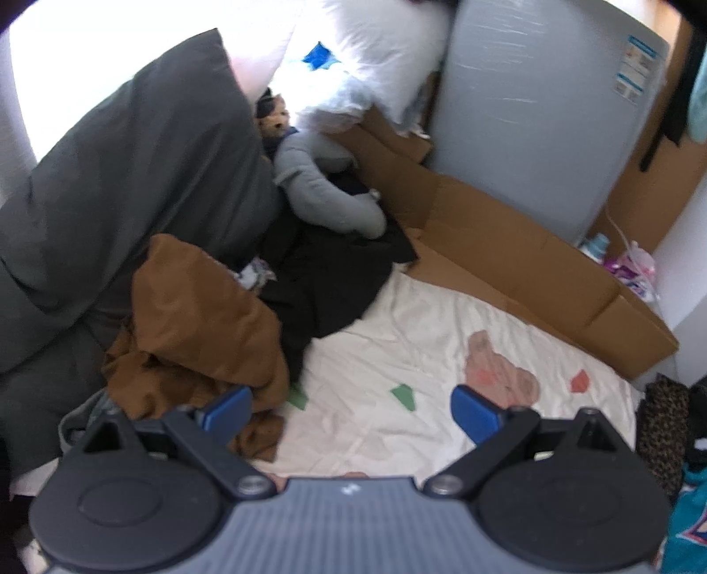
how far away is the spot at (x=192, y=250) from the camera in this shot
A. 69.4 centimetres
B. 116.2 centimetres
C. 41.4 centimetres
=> C
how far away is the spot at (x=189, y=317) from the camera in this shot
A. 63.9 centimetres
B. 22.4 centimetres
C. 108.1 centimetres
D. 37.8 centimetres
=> D
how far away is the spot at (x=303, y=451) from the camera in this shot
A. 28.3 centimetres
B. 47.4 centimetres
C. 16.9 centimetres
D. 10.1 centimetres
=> B
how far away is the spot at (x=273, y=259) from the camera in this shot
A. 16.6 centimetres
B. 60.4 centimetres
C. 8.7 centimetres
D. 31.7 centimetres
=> B
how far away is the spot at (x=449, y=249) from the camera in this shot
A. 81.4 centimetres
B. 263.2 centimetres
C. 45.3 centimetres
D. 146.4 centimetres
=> A
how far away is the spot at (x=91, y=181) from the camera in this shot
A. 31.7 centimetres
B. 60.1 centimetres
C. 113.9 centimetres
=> A
